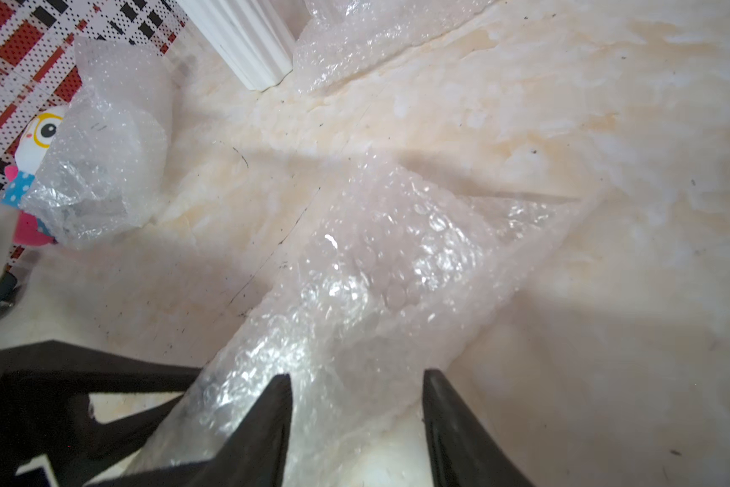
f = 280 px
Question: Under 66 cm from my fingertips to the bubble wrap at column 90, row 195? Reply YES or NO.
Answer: YES

